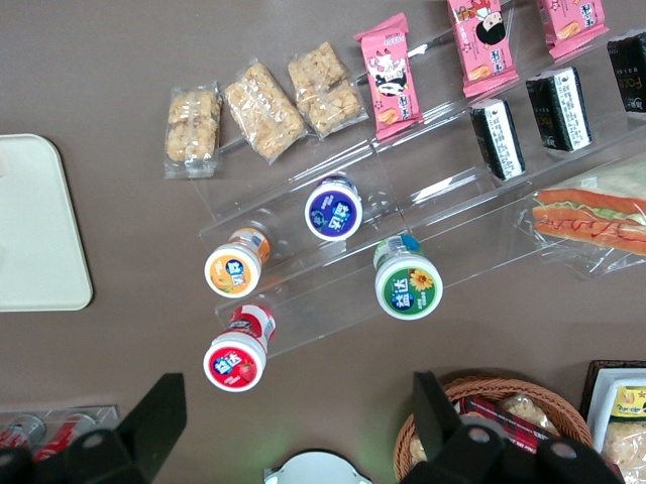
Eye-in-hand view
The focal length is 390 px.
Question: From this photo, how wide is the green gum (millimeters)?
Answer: 53 mm

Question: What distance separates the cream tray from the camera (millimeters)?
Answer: 573 mm

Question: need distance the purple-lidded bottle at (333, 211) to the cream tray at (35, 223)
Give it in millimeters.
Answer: 485 mm

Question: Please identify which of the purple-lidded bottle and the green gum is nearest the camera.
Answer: the green gum

